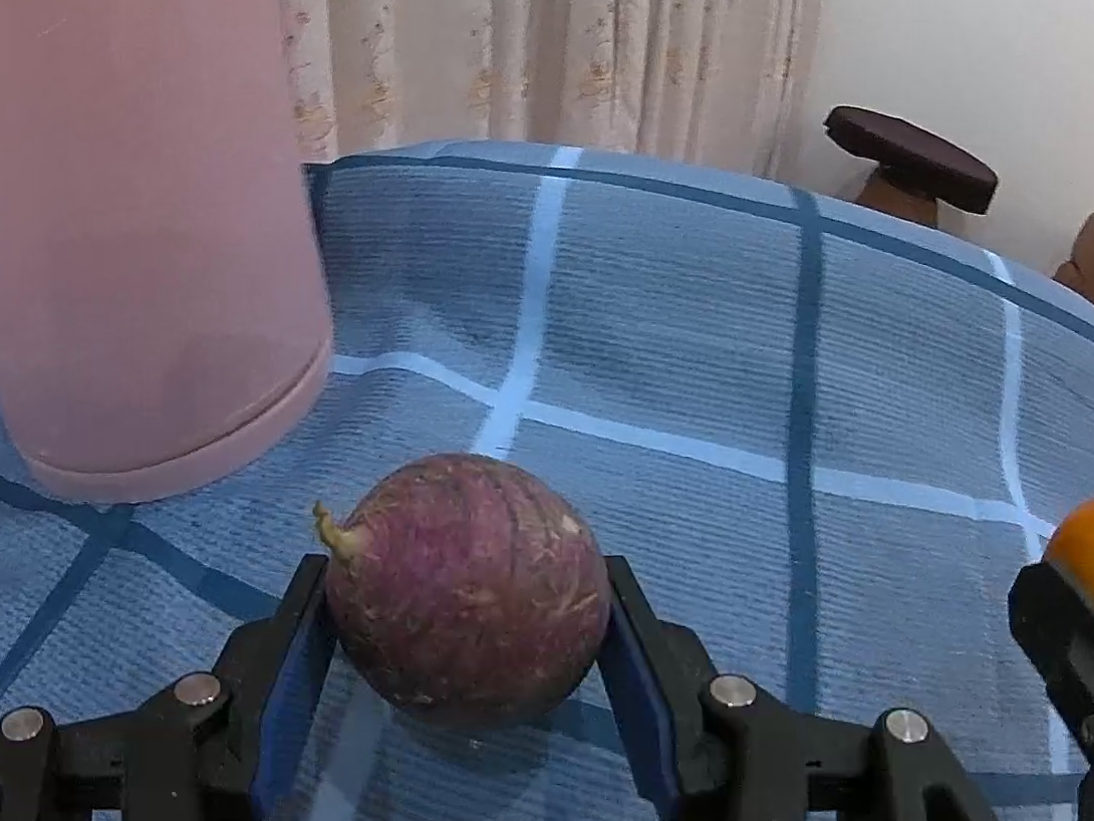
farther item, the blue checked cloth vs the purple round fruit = The blue checked cloth.
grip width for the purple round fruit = 1.7 inches.
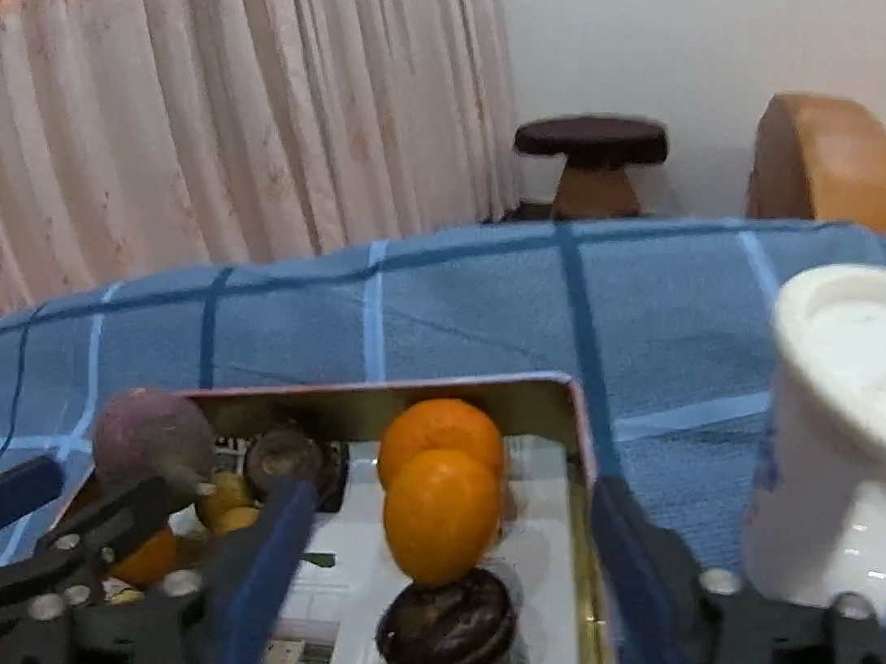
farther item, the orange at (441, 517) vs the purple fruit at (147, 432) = The purple fruit.
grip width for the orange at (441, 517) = 1.3 inches.
